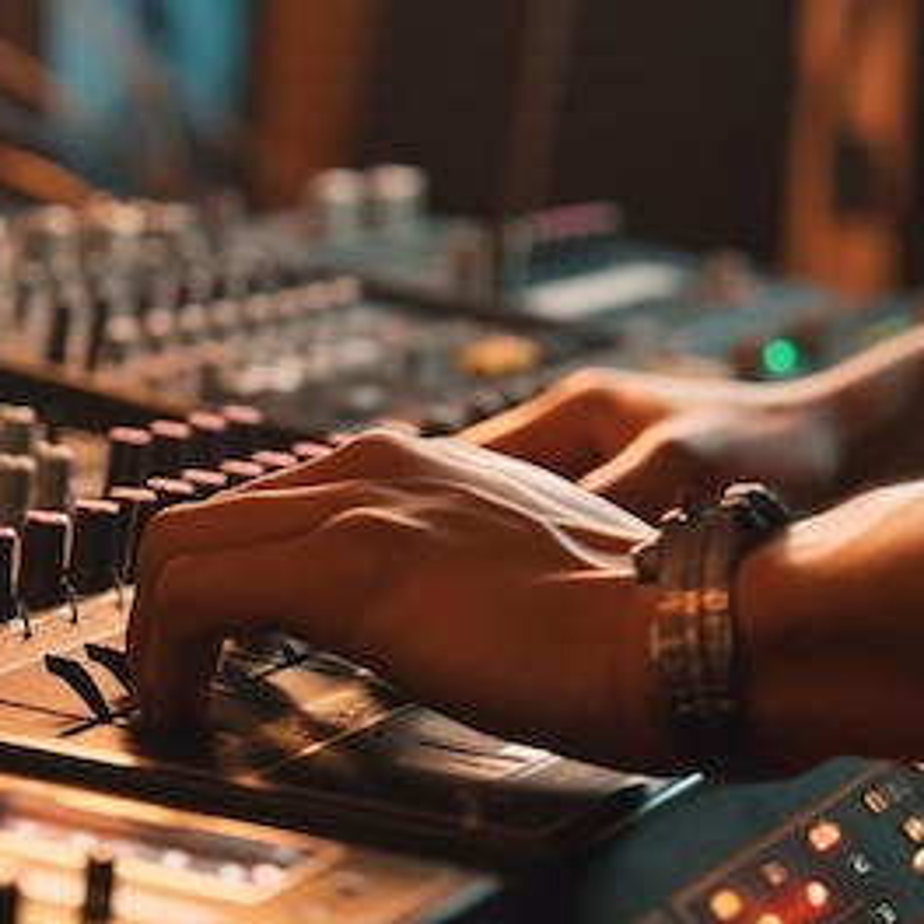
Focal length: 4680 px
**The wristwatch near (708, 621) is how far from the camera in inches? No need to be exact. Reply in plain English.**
The depth at the wristwatch near (708, 621) is 41 inches.

